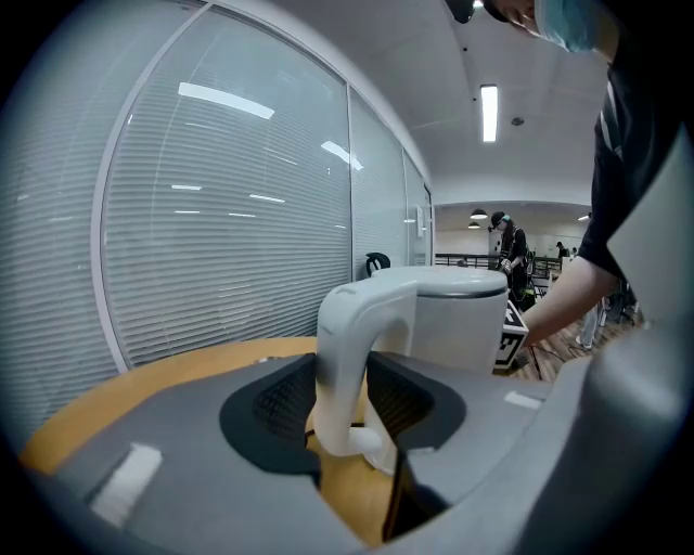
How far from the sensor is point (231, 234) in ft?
1.554

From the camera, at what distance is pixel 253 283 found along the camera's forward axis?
54.8cm

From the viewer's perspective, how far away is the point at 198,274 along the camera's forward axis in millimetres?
402

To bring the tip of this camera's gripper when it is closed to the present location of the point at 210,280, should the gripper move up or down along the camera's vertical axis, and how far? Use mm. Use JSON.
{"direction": "up", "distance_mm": 41}

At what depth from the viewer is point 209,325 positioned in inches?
16.90

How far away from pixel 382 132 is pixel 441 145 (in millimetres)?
2763

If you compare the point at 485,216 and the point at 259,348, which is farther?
the point at 485,216

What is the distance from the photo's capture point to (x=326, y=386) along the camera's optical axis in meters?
0.105

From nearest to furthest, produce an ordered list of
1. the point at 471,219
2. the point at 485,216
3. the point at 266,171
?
the point at 266,171, the point at 485,216, the point at 471,219

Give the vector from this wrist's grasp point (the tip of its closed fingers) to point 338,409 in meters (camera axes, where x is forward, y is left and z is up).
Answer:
(-0.007, 0.013, -0.047)

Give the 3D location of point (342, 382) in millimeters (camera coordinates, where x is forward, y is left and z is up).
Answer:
(101, 2, -73)

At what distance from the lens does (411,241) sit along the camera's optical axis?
6.579ft

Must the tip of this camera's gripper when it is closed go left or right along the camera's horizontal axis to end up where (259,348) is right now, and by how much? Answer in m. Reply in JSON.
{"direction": "left", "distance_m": 0.269}

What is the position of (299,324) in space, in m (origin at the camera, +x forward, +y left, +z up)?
(0.724, 0.211, -0.223)

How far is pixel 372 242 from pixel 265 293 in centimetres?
84.6

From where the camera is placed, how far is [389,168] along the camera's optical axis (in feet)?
4.638

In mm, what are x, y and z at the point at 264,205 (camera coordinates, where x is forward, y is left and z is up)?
(553, 307, 268)

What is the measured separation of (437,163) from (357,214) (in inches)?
153.37

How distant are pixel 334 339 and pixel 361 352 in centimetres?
2.0

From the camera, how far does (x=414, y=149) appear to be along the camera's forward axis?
7.271 feet

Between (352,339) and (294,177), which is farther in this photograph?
(294,177)

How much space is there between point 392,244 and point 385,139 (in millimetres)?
1094

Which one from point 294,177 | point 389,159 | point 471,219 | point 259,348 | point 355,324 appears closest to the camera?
point 355,324

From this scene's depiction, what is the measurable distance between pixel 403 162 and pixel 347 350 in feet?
7.746

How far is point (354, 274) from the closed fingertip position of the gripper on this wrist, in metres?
0.912

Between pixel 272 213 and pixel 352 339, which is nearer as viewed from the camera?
pixel 352 339

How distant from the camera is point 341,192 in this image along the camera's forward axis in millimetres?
887
